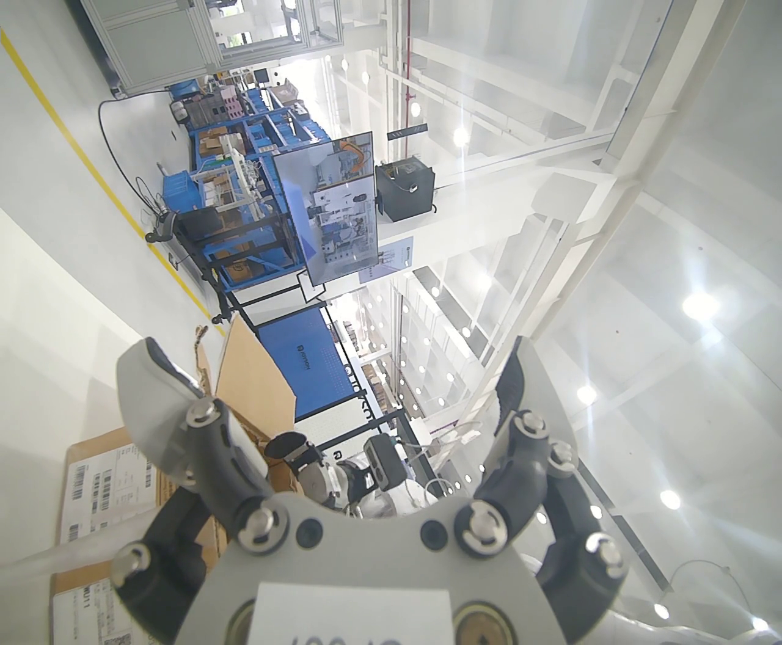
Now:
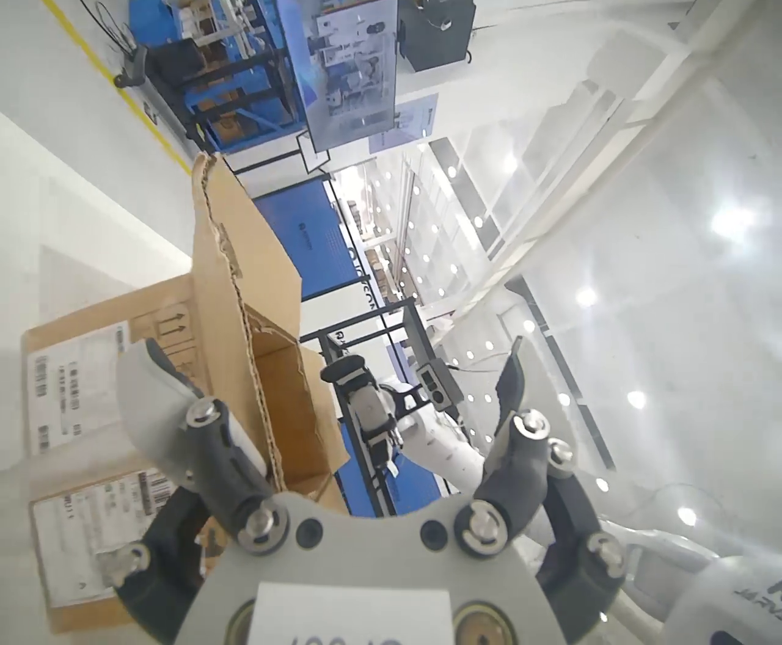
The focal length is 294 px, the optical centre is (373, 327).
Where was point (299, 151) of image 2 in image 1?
[299, 286]
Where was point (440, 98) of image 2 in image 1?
[415, 239]
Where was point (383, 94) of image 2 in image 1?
[369, 241]
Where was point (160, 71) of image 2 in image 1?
[185, 230]
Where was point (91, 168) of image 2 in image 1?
[117, 307]
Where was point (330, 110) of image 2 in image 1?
[325, 256]
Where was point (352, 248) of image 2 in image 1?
[347, 364]
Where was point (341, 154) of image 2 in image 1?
[335, 285]
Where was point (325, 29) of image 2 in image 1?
[321, 201]
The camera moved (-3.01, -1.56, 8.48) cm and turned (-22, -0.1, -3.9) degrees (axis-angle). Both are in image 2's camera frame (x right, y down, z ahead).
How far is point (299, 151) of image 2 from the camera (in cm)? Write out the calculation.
Same point in image 1: (299, 286)
Lens distortion: small
With the camera's turn undone = (299, 286) rotated by (22, 0.1, 3.9) degrees = (296, 152)
Parallax in x = 296 - 299 = -3 px, too small to triangulate
Depth by eye ≈ 284.3 cm
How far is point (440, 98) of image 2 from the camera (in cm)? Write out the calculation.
Same point in image 1: (415, 239)
Lens distortion: too large to triangulate
Depth by eye ≈ 304.8 cm
